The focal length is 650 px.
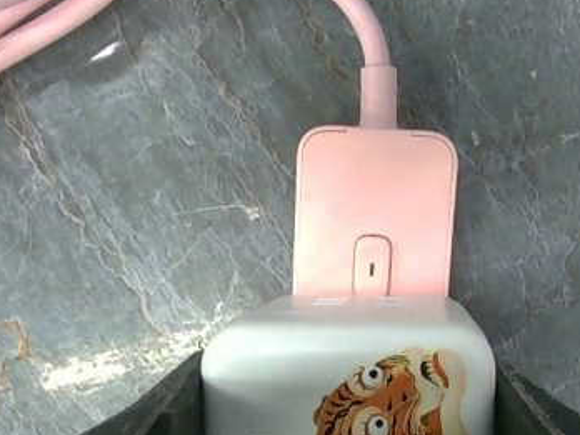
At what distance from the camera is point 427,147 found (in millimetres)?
175

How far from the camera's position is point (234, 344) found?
12.5 cm

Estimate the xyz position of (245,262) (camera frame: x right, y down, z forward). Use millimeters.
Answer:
(-14, 15, 211)

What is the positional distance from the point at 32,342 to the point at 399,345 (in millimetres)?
146

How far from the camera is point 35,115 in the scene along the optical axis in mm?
213

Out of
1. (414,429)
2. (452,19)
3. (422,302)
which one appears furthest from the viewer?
(452,19)

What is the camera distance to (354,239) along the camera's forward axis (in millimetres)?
178

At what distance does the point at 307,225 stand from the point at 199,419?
0.224ft

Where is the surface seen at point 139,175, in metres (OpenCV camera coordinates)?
(-0.046, -0.012, 0.212)

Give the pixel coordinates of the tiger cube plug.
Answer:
(349, 432)

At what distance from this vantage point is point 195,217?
0.211 meters

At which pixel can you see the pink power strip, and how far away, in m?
(374, 215), 0.177 m

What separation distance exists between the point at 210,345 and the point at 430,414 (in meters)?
0.045

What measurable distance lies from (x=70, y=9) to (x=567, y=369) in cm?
18.5

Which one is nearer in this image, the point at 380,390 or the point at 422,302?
the point at 380,390

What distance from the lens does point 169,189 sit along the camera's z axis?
211 millimetres

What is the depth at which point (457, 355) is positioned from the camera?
4.56 inches

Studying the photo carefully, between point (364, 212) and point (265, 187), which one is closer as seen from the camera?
point (364, 212)

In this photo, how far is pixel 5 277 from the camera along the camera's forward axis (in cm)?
21.9
